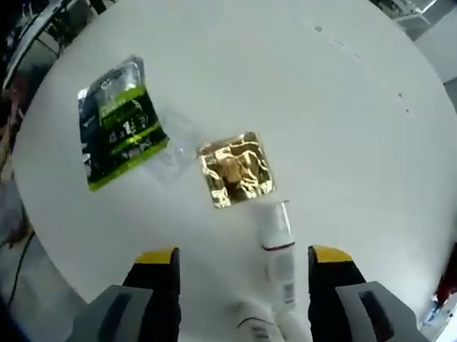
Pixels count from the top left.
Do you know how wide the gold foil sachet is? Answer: around 6 cm
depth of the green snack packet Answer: around 16 cm
